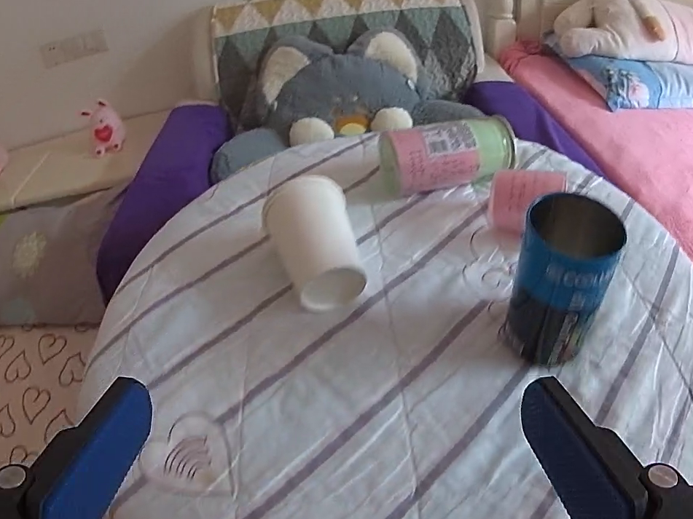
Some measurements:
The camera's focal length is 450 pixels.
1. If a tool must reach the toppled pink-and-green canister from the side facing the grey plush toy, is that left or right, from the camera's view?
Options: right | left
left
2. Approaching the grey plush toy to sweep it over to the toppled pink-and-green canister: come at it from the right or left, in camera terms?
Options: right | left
left
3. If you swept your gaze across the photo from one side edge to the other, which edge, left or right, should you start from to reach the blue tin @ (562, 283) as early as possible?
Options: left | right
right
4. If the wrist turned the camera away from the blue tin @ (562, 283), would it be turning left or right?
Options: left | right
left
